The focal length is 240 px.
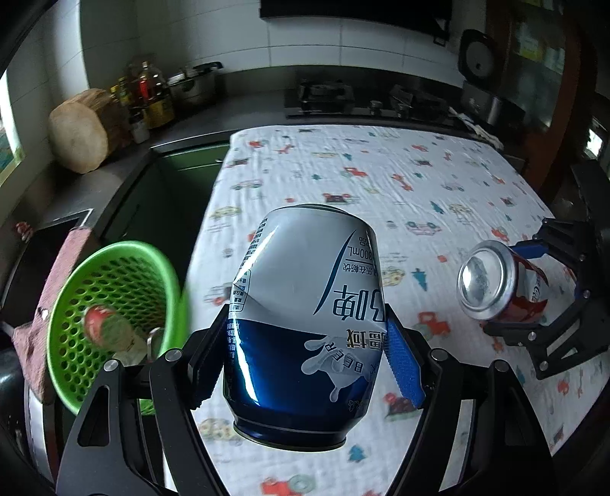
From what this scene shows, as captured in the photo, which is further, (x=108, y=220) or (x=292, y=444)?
(x=108, y=220)

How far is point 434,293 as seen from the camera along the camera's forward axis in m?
0.24

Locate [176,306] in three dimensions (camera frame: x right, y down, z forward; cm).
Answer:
(-14.2, 6.6, 22.2)

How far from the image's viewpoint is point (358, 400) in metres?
0.08

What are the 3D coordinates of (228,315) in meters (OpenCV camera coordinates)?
(-0.035, 0.031, 0.097)

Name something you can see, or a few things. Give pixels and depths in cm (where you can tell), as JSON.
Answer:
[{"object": "gas stove", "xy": [366, 101], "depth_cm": 76.1}, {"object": "tabletop", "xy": [381, 183], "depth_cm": 37.8}, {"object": "green basket", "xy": [76, 363]}, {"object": "red can", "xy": [100, 321]}, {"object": "chunky wooden chopping block", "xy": [82, 132]}, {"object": "pinkish towel", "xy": [63, 263]}]

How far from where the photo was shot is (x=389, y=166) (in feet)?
1.36

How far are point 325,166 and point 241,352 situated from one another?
0.39 m

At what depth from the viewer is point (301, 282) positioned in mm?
98

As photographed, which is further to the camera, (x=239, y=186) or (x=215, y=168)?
(x=215, y=168)

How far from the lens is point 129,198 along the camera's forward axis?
492 mm

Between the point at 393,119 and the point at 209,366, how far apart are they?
0.82 meters

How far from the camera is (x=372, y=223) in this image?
0.32 m

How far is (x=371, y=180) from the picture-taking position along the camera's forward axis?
0.38 metres

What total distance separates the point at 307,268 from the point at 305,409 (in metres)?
0.06

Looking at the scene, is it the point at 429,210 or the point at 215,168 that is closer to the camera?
the point at 429,210

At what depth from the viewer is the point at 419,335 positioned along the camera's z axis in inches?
3.35

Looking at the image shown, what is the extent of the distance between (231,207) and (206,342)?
28.7 cm
